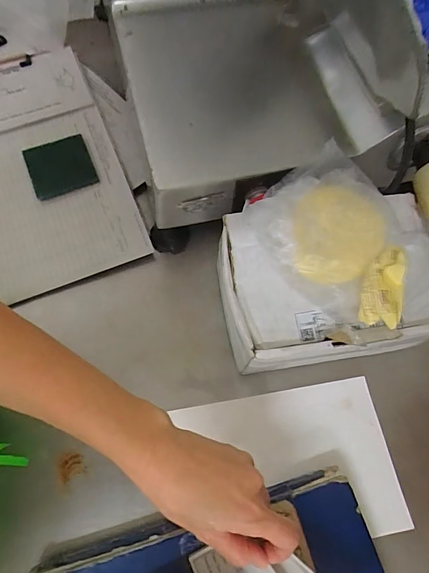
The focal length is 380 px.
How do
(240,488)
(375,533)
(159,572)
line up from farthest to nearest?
(375,533) > (159,572) > (240,488)

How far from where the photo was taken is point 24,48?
538 mm

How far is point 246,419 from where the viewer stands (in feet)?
1.237

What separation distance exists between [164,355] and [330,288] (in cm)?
18.7

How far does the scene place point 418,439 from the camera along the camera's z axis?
38.7cm

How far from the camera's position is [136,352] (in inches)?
16.02

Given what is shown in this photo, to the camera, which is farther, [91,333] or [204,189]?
[91,333]

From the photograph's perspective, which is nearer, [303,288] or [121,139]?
[303,288]

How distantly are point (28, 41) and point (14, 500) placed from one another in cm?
55.9

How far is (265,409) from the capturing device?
382mm

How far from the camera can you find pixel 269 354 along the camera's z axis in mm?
320

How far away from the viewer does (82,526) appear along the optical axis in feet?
1.110

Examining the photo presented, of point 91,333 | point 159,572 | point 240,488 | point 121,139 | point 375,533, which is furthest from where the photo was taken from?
point 121,139

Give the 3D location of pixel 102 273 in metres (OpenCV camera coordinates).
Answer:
(-0.127, -0.015, 0.432)

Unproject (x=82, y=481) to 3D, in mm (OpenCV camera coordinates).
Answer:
(-122, 181, 353)

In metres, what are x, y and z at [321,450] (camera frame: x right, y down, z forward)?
(0.105, 0.160, 0.371)

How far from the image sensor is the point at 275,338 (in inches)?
13.23

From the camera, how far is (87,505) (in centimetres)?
34.5

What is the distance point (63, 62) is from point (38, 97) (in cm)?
6.1

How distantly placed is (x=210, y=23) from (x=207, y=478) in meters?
0.526

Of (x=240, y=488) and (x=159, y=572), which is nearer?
(x=240, y=488)

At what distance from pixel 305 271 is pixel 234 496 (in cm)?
18.2

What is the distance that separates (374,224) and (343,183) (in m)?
0.046
